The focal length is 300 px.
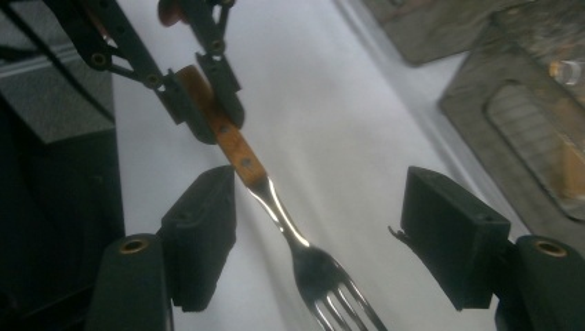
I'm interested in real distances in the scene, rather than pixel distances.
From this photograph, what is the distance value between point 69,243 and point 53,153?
0.183 m

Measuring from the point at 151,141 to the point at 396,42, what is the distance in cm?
21.4

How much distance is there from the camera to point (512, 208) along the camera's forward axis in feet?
0.640

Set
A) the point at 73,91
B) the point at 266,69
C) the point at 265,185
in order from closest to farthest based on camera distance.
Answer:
the point at 265,185 → the point at 266,69 → the point at 73,91

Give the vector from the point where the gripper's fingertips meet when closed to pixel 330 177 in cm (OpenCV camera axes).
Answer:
(1.8, 0.1, 9.5)

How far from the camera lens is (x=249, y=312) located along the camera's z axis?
16.9 centimetres

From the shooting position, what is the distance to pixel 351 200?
19.9 cm

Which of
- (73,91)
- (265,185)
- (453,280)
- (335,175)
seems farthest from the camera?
(73,91)

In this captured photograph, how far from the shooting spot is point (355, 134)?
0.223 meters

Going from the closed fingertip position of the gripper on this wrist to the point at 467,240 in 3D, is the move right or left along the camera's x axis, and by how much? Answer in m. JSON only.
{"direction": "right", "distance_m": 0.032}

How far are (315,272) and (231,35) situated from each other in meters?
0.213

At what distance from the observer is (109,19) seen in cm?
12.5

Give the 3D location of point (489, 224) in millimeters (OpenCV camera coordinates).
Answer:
(44, 13, 66)

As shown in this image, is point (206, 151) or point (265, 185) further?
point (206, 151)

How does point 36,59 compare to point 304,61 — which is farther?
point 36,59

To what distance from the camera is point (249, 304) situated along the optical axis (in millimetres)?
171

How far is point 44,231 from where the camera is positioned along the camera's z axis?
8.18 inches

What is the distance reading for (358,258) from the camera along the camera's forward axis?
183 mm

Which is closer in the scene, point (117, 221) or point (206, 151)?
point (206, 151)

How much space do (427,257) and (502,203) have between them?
149 mm

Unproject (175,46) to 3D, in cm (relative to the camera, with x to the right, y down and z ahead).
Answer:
(-10.1, -10.4, 26.0)

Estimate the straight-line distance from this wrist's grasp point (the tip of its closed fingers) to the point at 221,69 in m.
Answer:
0.085

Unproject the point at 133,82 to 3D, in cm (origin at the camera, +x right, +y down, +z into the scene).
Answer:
(-13.0, -6.8, 24.4)

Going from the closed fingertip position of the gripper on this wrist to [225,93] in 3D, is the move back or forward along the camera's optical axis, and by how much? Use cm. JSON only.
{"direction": "forward", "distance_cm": 5.0}

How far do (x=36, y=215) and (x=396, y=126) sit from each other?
0.268 meters

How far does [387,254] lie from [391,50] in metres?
0.176

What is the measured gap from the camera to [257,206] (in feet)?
0.648
